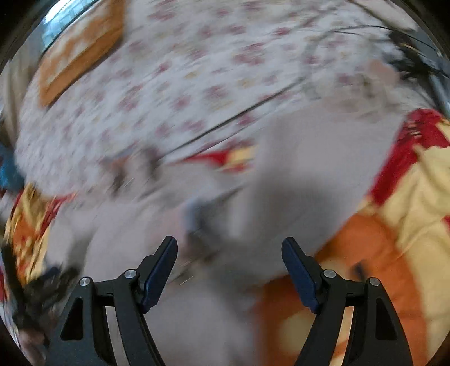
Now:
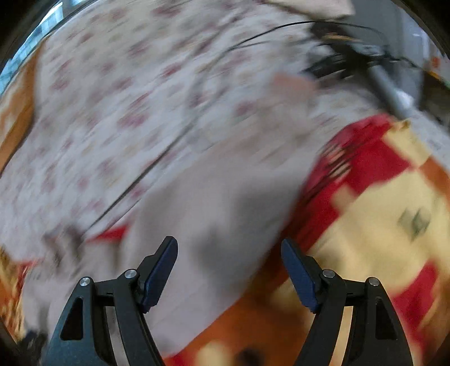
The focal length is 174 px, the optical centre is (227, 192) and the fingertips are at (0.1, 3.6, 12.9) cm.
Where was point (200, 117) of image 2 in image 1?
[313, 74]
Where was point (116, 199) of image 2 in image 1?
[219, 123]
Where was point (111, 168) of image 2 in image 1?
[221, 93]
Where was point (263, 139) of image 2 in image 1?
[361, 103]
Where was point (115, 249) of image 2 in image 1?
[213, 172]
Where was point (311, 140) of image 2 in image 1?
[397, 109]
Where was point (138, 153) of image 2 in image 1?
[253, 86]
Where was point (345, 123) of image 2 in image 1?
[414, 108]
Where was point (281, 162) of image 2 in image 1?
[376, 120]
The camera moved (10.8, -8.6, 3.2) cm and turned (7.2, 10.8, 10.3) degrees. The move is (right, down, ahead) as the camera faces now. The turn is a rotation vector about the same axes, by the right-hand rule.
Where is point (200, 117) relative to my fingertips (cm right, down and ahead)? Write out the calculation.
Match in image 1: (313, 74)
Lens distortion: too large to triangulate
Estimated depth ≈ 24.7 cm
Right of the camera ≈ -4.2 cm
Down from the camera ≈ -11.5 cm
From the fingertips = (right, down, depth) - fingertips = (-4.2, -11.5, 24.7) - (0.1, 3.6, 12.9) = (-4.3, -15.1, 11.8) cm
If I closed now, would that point be between the fingertips? no
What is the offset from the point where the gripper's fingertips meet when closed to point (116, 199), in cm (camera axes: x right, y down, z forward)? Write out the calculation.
Match in image 1: (219, 123)
Lens distortion: too large to triangulate
Estimated depth ≈ 25.5 cm
Right of the camera ≈ -19.3 cm
Down from the camera ≈ 1.1 cm
From the fingertips = (right, down, depth) - fingertips = (-19.3, 1.1, 25.5) - (0.1, 3.6, 12.9) = (-19.4, -2.5, 12.6) cm
If I closed now, would that point be between the fingertips? no
